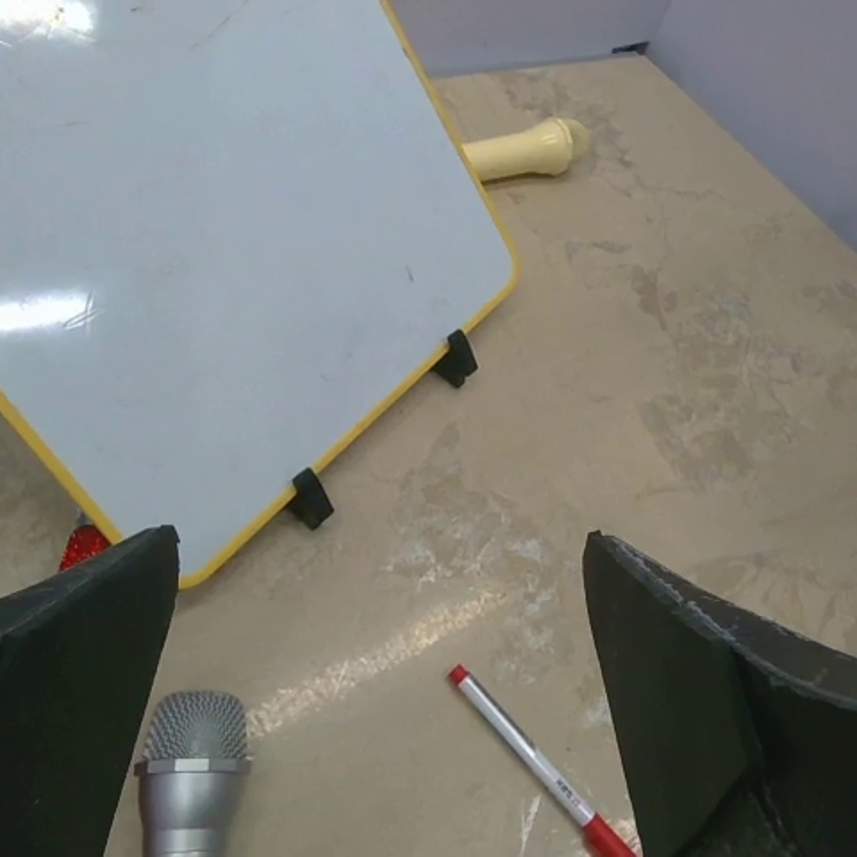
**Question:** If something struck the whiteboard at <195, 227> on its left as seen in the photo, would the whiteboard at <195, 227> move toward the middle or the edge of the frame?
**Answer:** The middle.

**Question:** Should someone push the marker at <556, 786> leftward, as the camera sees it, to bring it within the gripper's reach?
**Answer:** Yes.

